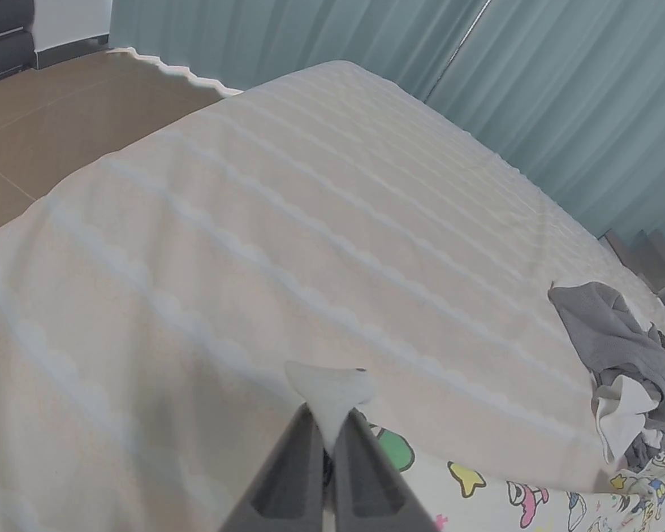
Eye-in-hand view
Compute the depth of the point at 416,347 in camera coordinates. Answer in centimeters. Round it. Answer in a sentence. Relative to the camera, the point at 416,347 sits at a depth of 25 cm.
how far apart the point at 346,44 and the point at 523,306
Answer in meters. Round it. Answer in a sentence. The estimated distance from the point at 523,306 to the point at 346,44 is 1.20 m.
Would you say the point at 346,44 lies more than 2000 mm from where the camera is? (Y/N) N
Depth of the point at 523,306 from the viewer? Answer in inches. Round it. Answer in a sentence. The camera sees the point at 523,306 at a depth of 15 in.
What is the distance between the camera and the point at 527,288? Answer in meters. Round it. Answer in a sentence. The depth of the point at 527,288 is 0.41 m.
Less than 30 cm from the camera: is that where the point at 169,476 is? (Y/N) Y
